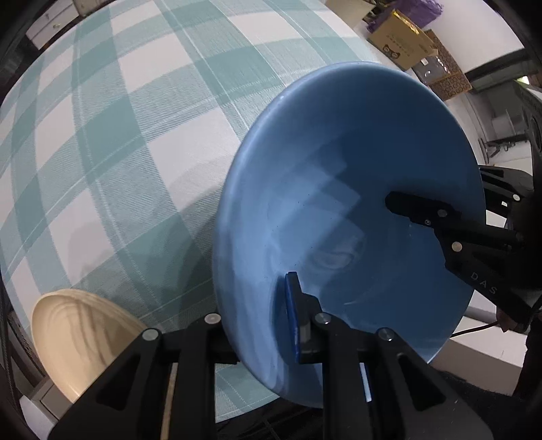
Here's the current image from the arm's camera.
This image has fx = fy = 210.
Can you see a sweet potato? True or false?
false
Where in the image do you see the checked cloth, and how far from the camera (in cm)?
x=112, y=143, 14.2 cm
